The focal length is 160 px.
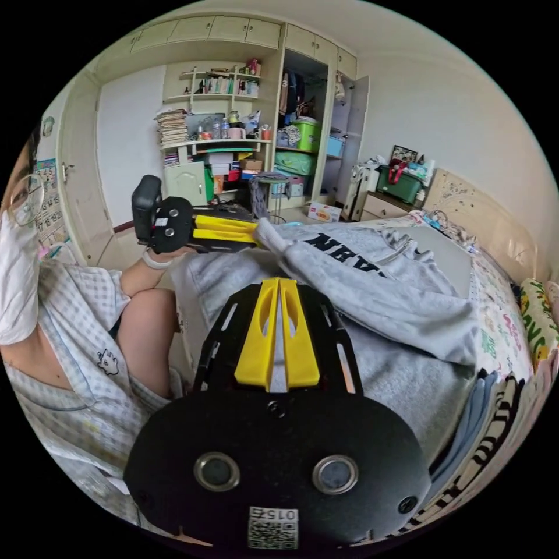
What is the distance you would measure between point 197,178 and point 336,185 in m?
2.228

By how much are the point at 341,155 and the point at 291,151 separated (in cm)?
93.6

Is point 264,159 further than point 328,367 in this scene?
Yes

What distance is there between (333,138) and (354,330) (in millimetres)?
2853

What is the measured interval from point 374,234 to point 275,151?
1.868 m

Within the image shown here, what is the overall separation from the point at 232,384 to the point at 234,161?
2.481 metres

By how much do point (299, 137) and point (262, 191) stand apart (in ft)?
3.219

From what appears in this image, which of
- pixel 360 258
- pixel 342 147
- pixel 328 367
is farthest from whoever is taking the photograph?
pixel 342 147

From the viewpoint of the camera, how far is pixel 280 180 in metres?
1.462

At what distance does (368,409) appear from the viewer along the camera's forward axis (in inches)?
1.61

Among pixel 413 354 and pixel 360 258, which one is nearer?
pixel 413 354

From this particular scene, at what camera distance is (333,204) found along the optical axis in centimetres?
265.2

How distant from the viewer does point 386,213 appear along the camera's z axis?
150.9 centimetres

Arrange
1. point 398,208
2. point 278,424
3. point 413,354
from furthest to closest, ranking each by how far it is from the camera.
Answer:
point 398,208
point 413,354
point 278,424

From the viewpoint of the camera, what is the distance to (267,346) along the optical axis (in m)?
0.071

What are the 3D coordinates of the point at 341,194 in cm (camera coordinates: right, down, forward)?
(105.3, -146.0, 240.0)

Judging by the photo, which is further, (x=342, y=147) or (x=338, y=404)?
(x=342, y=147)

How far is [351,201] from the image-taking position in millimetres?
1929

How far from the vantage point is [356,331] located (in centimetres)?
23.5

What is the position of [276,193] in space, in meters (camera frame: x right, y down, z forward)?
(-0.027, -1.215, 2.078)

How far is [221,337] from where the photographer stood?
0.075 metres

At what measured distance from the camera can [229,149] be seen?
1.497 metres

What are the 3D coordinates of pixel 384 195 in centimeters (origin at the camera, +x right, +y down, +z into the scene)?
(129.3, -105.8, 160.4)
